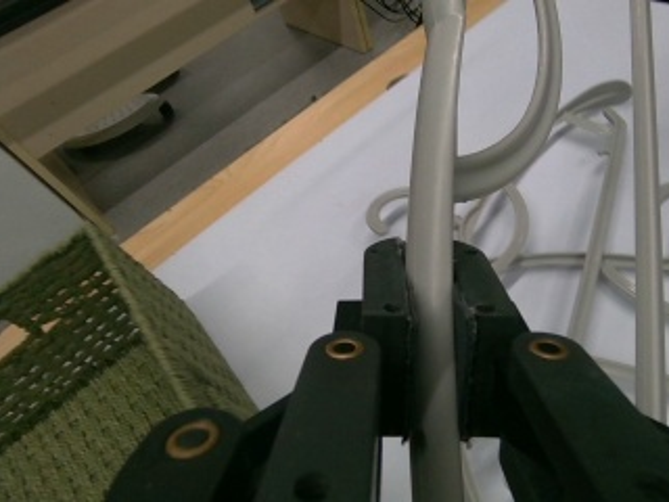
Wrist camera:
**Question:** nearer the camera? the surface at (103, 429) or the surface at (496, 388)
**Answer:** The surface at (496, 388)

**Question:** Distance from the surface at (555, 180) to the surface at (469, 260)?
**Answer:** Roughly 335 millimeters

**Question:** Tell me how far into the scene the surface at (469, 260) sits, measured from the camera.
**Answer:** Roughly 103 millimeters

**Question:** Judging from the image, how far is the surface at (496, 388) from the surface at (82, 452)?
**Answer:** Roughly 380 millimeters

**Question:** Depth-wise, the surface at (295, 147) or the surface at (555, 180): which comes first?
**Answer:** The surface at (555, 180)

